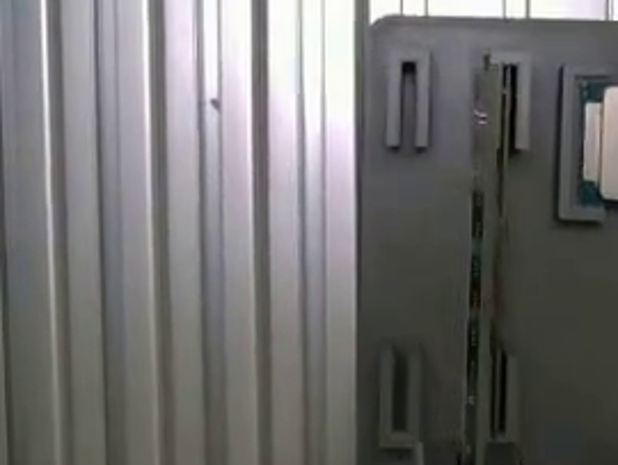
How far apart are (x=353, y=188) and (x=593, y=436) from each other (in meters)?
0.134

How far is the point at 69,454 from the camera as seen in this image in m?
0.371

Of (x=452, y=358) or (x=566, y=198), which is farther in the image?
(x=452, y=358)

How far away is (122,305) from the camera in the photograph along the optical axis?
364mm

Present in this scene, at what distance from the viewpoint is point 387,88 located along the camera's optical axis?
0.317m

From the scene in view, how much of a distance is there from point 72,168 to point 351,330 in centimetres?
12.6

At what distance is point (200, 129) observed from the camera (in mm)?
355

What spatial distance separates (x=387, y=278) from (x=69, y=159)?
132 millimetres

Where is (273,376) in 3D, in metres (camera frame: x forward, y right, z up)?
(0.359, -0.013, -0.057)

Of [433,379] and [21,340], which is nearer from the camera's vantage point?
[433,379]

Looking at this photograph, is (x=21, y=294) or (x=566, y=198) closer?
(x=566, y=198)

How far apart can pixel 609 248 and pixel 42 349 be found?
0.738 ft

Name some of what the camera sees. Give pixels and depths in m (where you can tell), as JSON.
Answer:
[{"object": "grey fixture", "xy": [584, 342], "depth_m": 0.340}, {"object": "ram", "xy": [477, 317]}]

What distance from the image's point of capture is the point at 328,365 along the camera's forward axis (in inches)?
14.01

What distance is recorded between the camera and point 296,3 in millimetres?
346

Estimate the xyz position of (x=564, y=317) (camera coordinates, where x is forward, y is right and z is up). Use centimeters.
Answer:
(34.0, 9.8, -3.3)

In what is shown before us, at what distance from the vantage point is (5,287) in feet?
1.206

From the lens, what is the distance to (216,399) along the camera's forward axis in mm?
363
